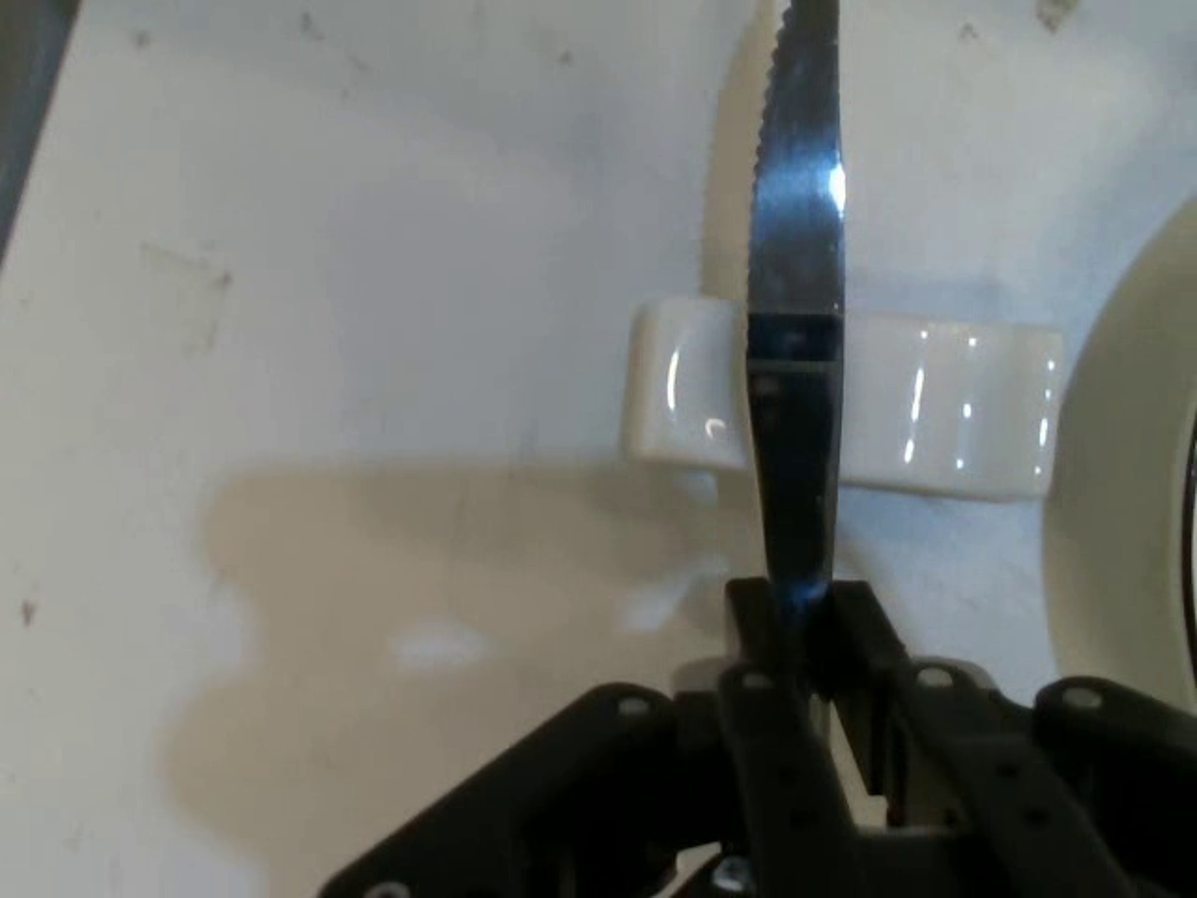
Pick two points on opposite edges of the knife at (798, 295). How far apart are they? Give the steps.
Actual size: about 1.3 cm
Opposite edges: (747, 295), (844, 295)
Size in pixels = 844 - 747 = 97 px
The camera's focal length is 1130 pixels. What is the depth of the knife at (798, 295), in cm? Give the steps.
Distance from the camera = focal length * actual size / size in pixels = 1130 * 1.3 / 97 = 15.1 cm
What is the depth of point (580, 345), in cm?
22.3
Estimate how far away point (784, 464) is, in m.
0.17
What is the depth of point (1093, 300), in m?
0.22
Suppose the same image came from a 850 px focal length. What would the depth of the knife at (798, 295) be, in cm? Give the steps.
Distance from the camera = focal length * actual size / size in pixels = 850 * 1.3 / 97 = 11.4 cm
